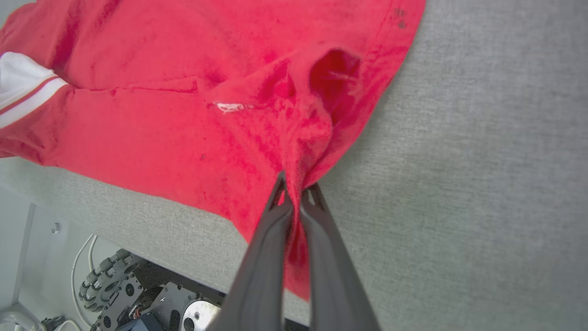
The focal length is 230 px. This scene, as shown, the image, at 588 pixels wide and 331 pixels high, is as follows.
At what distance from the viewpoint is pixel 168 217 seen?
180 millimetres

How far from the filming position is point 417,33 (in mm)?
124

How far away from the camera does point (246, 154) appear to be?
5.80 inches

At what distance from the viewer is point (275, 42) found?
146 millimetres

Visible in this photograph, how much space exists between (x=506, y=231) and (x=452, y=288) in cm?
4.1

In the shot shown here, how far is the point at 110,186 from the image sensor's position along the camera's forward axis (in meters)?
0.201

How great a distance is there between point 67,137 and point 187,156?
15.3cm

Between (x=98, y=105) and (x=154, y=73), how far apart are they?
0.213ft

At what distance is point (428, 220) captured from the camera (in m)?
0.121

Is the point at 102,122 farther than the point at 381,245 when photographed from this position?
Yes

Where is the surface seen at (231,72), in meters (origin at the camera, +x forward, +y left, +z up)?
(0.152, 0.042, 0.061)

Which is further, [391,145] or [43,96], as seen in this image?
[43,96]

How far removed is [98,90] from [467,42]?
0.284 metres

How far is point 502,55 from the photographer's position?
111 millimetres

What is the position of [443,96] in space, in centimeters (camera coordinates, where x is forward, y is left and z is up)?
(11.9, -8.2, 3.6)

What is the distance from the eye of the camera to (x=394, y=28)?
126 millimetres

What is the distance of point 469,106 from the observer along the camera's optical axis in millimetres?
115

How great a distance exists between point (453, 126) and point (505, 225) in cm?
5.7

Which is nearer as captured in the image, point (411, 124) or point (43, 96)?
point (411, 124)

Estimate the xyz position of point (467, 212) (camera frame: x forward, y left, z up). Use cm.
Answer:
(11.6, -9.3, -2.6)

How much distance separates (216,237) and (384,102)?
14.6 centimetres
